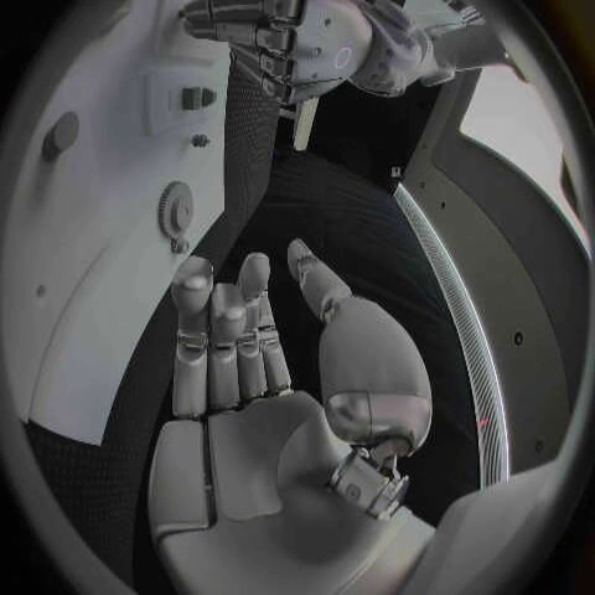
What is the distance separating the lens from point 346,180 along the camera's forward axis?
200.9cm

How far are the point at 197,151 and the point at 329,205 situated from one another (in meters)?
1.472

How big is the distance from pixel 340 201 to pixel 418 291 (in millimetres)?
1035

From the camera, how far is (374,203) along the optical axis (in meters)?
1.865

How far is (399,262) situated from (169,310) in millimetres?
1604

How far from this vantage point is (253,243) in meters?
0.972

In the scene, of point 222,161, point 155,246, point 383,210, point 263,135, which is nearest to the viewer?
point 155,246

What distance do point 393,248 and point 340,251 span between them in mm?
686

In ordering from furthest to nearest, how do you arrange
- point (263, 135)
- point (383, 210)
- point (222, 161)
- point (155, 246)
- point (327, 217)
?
point (383, 210) → point (327, 217) → point (263, 135) → point (222, 161) → point (155, 246)

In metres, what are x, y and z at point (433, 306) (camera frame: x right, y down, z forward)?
(1.187, 0.069, 1.112)

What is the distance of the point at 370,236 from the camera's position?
137.1cm

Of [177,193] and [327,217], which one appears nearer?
[177,193]

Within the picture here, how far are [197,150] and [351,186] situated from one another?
2226mm

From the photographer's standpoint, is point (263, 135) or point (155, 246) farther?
point (263, 135)

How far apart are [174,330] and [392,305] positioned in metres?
1.146

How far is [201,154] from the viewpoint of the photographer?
190 mm

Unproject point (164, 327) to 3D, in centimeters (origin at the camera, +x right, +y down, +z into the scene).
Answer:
(-20.9, 4.0, 21.8)

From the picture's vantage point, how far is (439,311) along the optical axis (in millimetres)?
1104

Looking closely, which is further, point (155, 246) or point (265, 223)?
point (265, 223)

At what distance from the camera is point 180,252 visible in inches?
7.83

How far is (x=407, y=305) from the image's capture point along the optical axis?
3.385 feet

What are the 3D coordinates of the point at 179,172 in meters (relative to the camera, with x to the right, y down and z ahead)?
(-0.147, -0.128, 0.160)

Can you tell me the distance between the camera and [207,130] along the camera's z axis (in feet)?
0.591
